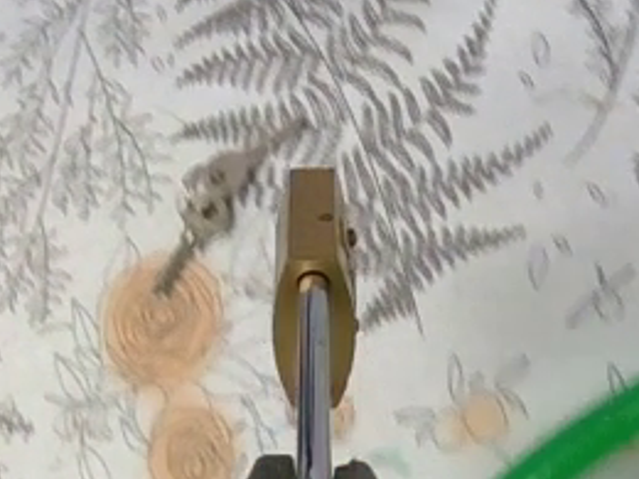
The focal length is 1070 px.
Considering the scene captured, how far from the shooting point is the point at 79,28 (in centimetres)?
34.7

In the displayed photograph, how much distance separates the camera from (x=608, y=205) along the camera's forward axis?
0.27 meters

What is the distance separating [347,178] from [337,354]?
143 mm

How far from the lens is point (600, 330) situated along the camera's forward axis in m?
0.26

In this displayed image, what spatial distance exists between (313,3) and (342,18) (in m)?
0.01

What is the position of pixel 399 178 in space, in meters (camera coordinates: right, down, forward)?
(0.022, -0.016, 0.294)

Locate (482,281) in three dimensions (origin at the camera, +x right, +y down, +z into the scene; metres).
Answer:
(0.043, 0.011, 0.277)

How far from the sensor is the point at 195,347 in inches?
11.83

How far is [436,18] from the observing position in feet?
1.00

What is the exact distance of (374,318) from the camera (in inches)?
11.21

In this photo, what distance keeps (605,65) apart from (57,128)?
6.58 inches

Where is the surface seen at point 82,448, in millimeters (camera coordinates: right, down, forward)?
(-69, 61, 304)

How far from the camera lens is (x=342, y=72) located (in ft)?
1.02

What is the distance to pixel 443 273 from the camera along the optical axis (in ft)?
0.92

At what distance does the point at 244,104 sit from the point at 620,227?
11.5 cm

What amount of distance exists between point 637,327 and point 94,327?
0.15 meters

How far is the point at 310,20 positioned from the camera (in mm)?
318

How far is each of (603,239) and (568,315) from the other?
0.02 metres
